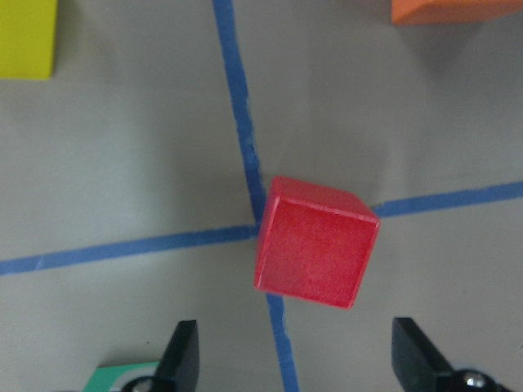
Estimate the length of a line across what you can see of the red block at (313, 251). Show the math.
Actual size ≈ 6.0 cm
Edges: (303, 298), (329, 187)
Size in pixels = sqrt((329 - 303)^2 + (298 - 187)^2) = 114 px
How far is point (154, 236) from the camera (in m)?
0.225
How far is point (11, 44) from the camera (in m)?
0.167
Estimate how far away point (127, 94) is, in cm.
20.2
